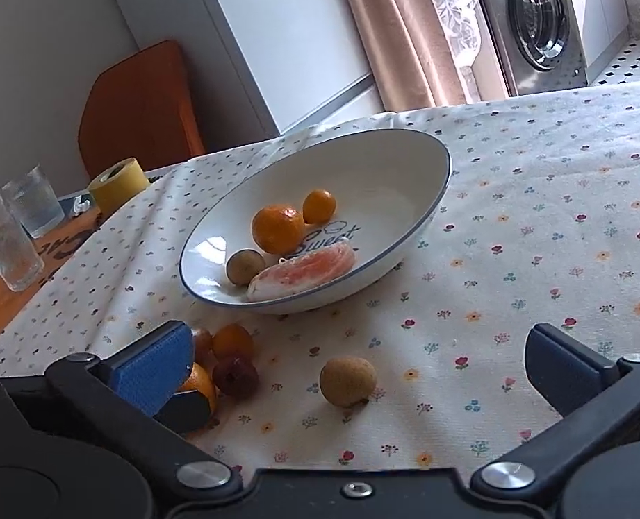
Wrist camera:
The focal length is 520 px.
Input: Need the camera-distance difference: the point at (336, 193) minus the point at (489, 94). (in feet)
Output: -3.6 feet
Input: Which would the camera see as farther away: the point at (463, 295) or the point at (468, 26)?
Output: the point at (468, 26)
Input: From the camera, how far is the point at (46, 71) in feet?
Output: 4.1 feet
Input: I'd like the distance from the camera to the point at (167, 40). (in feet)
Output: 3.9 feet
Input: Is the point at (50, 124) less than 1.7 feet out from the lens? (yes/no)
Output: no
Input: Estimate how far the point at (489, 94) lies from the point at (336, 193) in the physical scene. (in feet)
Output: 4.3 feet
